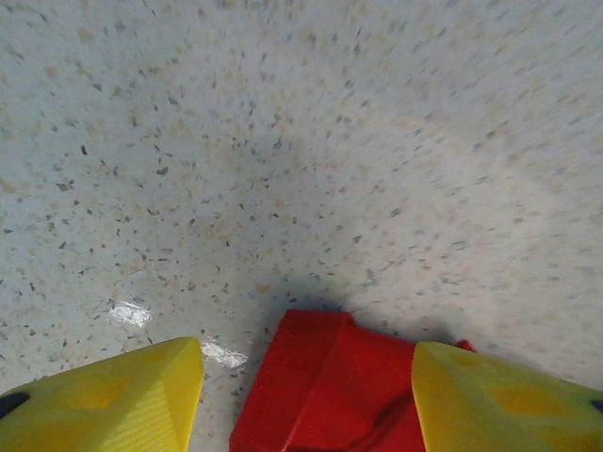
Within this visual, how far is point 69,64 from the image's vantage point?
0.127m

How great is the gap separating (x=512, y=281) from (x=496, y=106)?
0.074 metres

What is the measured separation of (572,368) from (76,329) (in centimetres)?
21.7

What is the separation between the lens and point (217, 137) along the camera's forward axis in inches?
5.36

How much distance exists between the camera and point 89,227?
137mm

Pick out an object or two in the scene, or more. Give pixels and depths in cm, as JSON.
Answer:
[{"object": "shirt", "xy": [330, 377], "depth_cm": 13.3}]

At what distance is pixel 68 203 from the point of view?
0.135 m

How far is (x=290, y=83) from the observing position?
135 millimetres

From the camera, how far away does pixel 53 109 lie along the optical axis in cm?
12.9

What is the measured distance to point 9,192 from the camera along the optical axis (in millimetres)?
132

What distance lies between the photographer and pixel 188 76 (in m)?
0.132

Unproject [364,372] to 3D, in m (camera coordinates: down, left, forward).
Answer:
(0.055, -0.024, 0.137)

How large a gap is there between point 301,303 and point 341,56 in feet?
0.318

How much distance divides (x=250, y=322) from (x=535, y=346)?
0.422 ft

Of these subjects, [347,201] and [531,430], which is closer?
[531,430]

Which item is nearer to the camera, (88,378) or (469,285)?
(88,378)

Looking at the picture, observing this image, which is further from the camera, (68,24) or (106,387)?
(68,24)

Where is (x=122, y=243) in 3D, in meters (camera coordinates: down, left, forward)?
(0.007, 0.068, 0.139)
